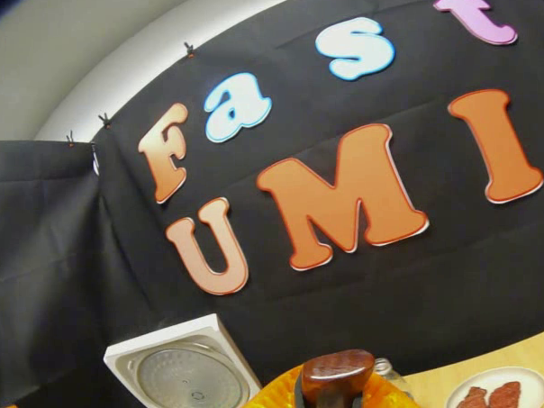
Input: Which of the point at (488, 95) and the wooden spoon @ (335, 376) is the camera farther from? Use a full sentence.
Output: Of the point at (488, 95) and the wooden spoon @ (335, 376), the one with the larger depth is the point at (488, 95).
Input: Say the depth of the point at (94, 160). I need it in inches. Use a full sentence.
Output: The point at (94, 160) sits 45.1 inches from the camera.
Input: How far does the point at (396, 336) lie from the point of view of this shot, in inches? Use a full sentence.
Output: The point at (396, 336) lies at roughly 24.0 inches from the camera.
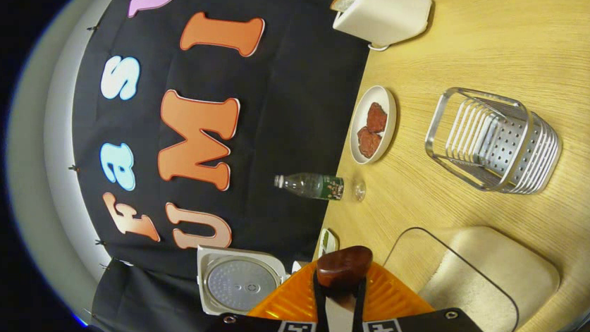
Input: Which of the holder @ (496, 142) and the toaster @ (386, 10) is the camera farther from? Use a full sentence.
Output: Of the holder @ (496, 142) and the toaster @ (386, 10), the one with the larger depth is the toaster.
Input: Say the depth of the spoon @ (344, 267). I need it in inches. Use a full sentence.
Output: The spoon @ (344, 267) sits 3.9 inches from the camera.
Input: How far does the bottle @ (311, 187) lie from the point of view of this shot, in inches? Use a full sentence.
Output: The bottle @ (311, 187) lies at roughly 19.9 inches from the camera.
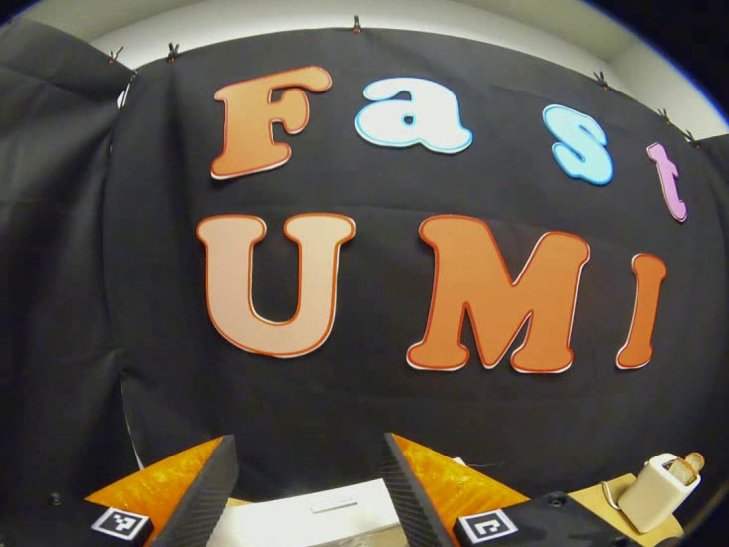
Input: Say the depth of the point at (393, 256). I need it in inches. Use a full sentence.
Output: The point at (393, 256) sits 22.2 inches from the camera.
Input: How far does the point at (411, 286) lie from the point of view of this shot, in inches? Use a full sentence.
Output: The point at (411, 286) lies at roughly 22.1 inches from the camera.
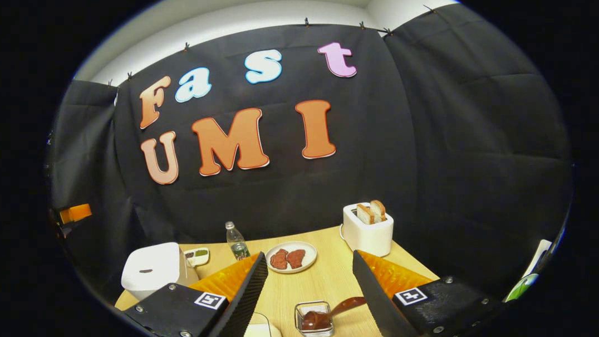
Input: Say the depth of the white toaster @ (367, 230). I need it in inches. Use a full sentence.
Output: The white toaster @ (367, 230) sits 18.6 inches from the camera.
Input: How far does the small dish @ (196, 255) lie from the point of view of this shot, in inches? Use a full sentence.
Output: The small dish @ (196, 255) lies at roughly 25.1 inches from the camera.
